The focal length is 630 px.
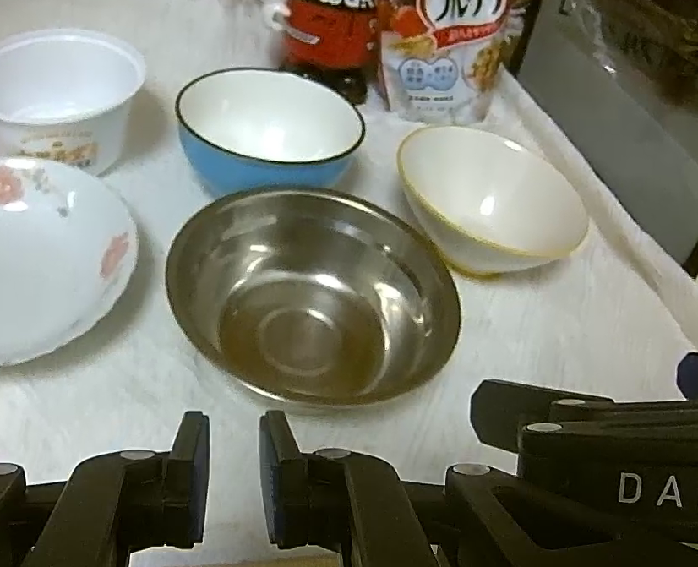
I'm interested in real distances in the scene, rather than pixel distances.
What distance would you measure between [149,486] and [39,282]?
1.071 ft

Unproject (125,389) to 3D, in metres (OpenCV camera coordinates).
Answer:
(-0.127, 0.061, 0.343)

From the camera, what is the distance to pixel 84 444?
0.313m

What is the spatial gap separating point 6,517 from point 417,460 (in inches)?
12.06

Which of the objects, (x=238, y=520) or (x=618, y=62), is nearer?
(x=238, y=520)

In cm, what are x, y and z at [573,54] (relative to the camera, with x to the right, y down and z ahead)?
(24.5, -23.5, 60.9)

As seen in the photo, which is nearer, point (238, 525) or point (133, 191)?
point (238, 525)

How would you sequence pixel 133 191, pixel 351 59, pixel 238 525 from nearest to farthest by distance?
pixel 238 525 < pixel 133 191 < pixel 351 59

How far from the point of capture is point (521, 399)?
0.560ft

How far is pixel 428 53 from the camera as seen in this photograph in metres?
0.583

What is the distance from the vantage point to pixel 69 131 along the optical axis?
0.403 meters

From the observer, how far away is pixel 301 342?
40.3 cm

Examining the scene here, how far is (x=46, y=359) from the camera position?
0.342 meters

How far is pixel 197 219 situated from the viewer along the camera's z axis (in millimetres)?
377

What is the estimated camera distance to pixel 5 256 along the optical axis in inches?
15.09

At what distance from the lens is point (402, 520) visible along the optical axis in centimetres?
8.2

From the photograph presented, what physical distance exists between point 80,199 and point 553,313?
362mm

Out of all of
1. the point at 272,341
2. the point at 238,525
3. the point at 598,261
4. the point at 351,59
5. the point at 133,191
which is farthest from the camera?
the point at 351,59

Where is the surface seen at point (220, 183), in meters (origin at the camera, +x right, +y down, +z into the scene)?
(-0.090, -0.071, 0.438)

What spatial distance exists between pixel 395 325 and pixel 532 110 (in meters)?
0.365

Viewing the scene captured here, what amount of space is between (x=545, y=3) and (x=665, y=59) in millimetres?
197

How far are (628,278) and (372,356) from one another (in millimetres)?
256

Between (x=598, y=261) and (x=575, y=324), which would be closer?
(x=575, y=324)
